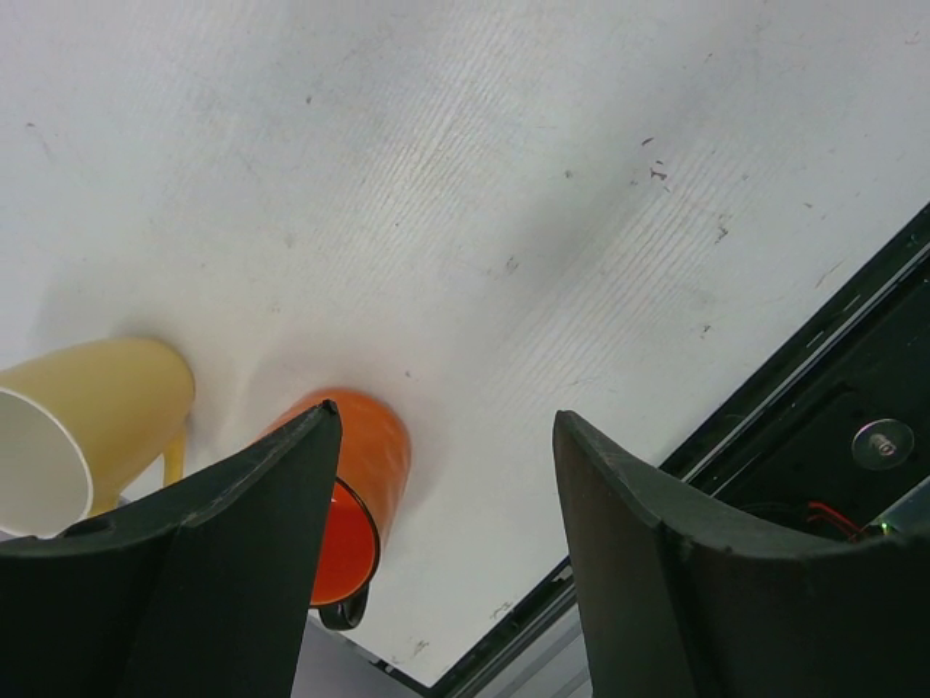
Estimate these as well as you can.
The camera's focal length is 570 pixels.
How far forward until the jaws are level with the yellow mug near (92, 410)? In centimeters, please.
6.3 cm
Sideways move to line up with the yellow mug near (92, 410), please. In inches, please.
left 6.6 in
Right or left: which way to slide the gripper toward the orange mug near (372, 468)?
left
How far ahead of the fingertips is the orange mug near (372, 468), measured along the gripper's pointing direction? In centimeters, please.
5.3 cm
